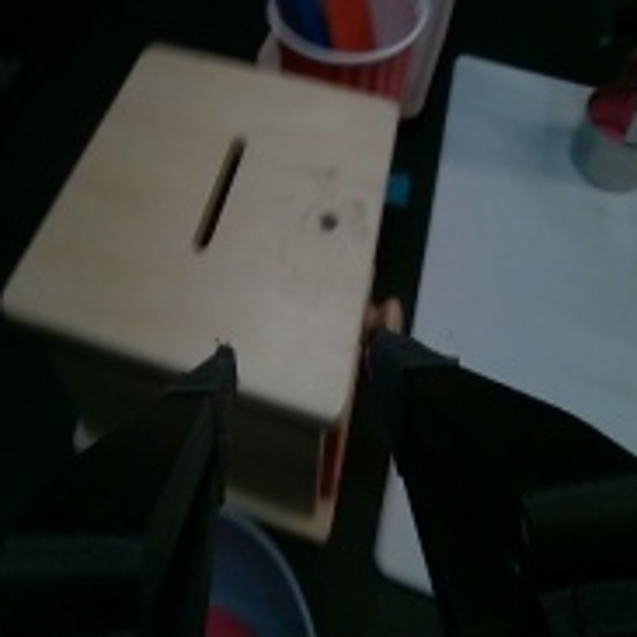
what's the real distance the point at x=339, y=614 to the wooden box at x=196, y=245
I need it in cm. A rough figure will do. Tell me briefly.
Approximately 16 cm.
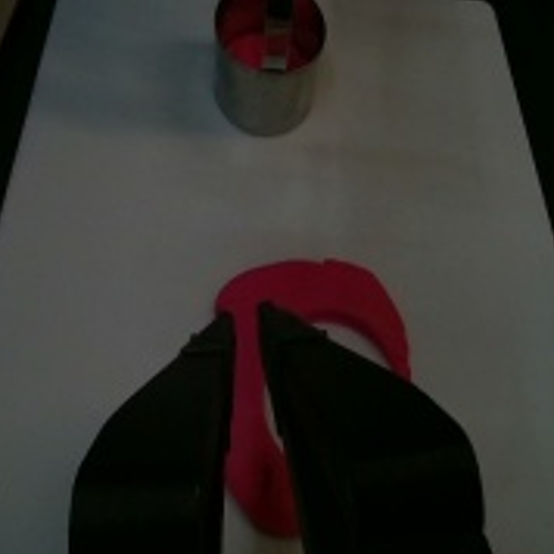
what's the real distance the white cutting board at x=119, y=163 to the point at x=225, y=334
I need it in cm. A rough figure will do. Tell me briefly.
Approximately 15 cm.
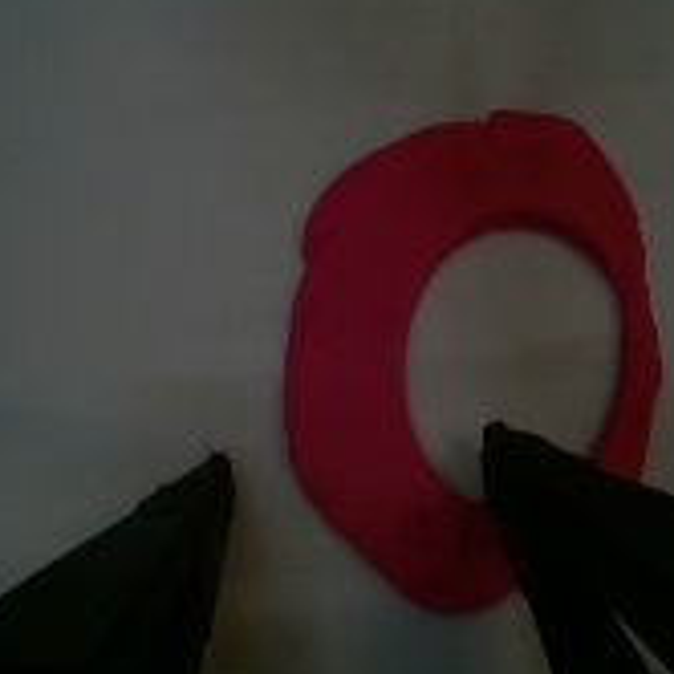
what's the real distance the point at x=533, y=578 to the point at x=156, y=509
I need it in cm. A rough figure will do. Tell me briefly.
Approximately 7 cm.
